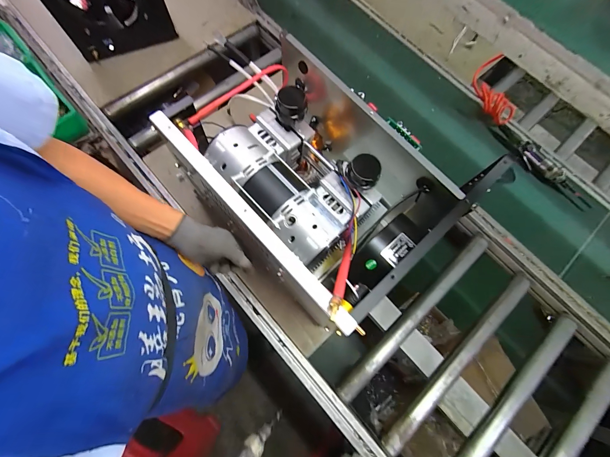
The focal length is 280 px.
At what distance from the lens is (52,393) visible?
0.638 ft

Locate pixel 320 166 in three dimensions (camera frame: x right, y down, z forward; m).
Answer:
(0.035, -0.138, 0.617)

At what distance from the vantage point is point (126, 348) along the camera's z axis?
277 millimetres

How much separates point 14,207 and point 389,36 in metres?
1.228

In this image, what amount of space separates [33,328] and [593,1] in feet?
3.293

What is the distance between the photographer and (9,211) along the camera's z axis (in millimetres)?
190

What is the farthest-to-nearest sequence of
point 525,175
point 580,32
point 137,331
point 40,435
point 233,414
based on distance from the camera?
point 233,414 → point 525,175 → point 580,32 → point 137,331 → point 40,435

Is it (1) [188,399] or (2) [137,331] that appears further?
(1) [188,399]

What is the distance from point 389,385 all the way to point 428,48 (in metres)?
1.465

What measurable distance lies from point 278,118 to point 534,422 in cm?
141.2

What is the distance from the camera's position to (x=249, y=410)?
48.06 inches

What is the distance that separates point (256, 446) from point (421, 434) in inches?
32.09

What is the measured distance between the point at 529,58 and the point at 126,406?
80.1cm

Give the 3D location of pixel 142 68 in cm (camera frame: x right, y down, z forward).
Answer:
(-61.4, -60.7, 105.2)

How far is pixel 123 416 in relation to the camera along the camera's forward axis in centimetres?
26.5

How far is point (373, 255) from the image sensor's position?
1.626 ft

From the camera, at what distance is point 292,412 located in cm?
119.2

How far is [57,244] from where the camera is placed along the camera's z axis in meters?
0.225

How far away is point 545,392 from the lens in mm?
1370

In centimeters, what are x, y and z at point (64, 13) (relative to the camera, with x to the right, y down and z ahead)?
(-62.7, -56.1, 72.3)

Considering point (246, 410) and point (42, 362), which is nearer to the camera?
point (42, 362)

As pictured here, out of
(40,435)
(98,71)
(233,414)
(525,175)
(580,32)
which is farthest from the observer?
(233,414)

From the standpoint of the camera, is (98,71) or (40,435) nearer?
(40,435)
